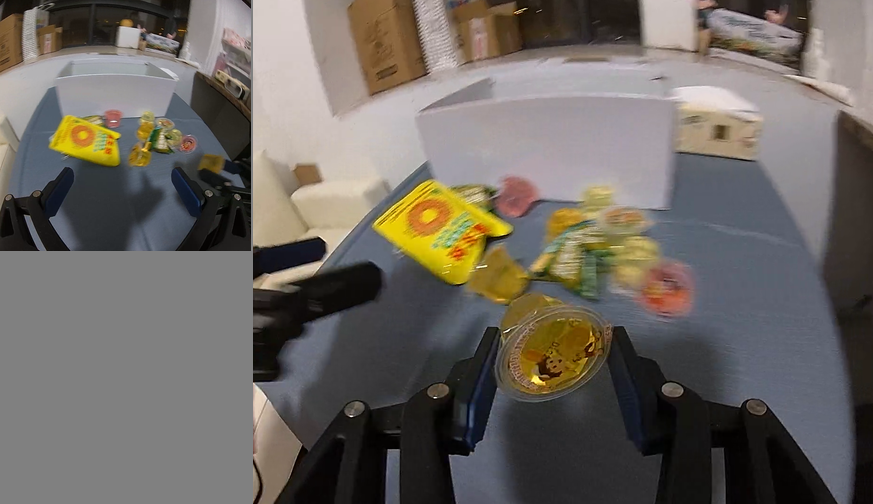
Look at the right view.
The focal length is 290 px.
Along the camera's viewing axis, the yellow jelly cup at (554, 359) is 0.103 m out.
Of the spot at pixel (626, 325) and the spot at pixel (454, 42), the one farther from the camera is the spot at pixel (454, 42).
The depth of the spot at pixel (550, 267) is 0.221 m.
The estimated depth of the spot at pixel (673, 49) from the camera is 0.680 m.
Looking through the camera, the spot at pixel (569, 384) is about 0.104 m away.
